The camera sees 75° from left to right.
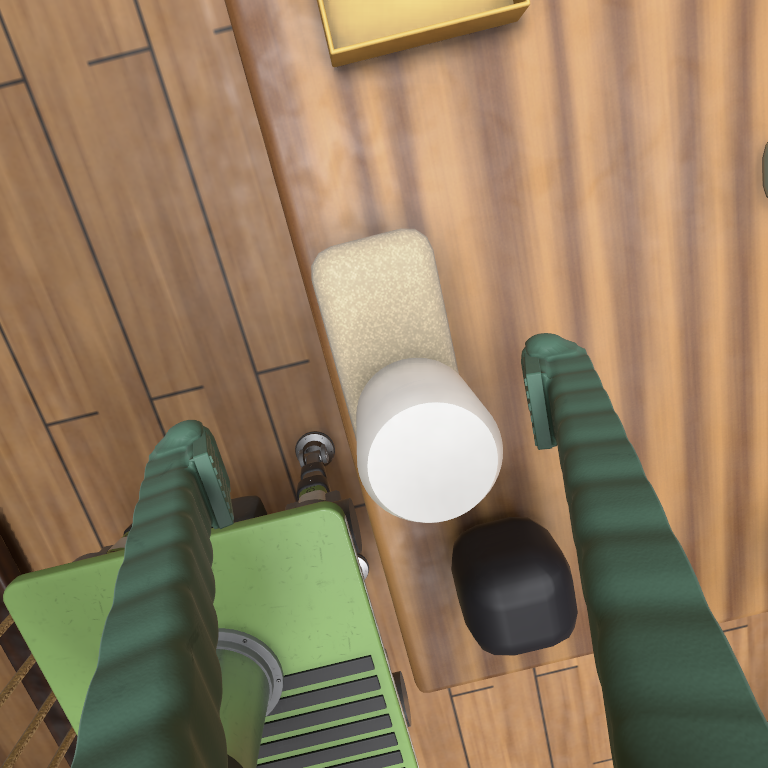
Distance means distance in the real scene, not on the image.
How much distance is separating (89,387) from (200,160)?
58.2 centimetres

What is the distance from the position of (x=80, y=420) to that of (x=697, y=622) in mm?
1366

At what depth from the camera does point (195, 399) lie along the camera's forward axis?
1.201 metres

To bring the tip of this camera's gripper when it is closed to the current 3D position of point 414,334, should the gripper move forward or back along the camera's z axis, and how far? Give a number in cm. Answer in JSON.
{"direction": "forward", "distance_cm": 12.1}

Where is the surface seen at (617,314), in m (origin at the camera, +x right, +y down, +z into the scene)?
(0.187, -0.056, 0.400)

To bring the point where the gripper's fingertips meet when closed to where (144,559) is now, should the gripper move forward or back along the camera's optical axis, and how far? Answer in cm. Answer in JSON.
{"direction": "back", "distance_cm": 10.4}

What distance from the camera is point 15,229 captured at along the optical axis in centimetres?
107.4

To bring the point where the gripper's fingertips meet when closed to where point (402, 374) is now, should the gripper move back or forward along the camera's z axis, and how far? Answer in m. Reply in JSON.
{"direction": "forward", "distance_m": 0.090}

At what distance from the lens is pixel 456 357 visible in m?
0.402

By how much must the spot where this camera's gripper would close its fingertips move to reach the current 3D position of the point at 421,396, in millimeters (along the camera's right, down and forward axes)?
(27, -8, 50)

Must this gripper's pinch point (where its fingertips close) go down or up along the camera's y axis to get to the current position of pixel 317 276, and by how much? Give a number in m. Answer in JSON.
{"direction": "up", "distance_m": 0.090}

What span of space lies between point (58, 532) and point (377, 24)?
4.587 feet

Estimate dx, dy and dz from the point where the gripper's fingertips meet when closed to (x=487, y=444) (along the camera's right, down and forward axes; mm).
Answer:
(65, 19, 55)

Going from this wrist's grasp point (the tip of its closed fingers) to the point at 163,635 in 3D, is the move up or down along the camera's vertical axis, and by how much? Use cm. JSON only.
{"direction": "down", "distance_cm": 3.5}

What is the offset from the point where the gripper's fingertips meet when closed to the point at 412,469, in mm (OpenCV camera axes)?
(22, 34, 57)

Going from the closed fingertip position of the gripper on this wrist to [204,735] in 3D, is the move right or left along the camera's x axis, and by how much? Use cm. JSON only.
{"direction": "left", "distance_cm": 2.7}

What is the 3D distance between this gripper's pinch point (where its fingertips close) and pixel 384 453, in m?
0.058

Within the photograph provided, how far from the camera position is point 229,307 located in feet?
3.758

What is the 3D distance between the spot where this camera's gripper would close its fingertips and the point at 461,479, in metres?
0.089

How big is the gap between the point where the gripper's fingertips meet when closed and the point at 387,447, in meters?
0.056
